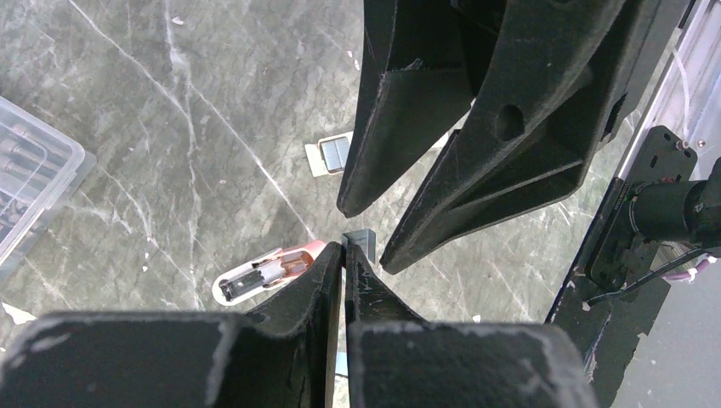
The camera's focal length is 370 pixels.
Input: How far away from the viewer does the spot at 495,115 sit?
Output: approximately 3.7 inches
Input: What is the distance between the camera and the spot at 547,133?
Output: approximately 4.8 inches
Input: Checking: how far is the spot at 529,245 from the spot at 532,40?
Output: approximately 13.6 inches
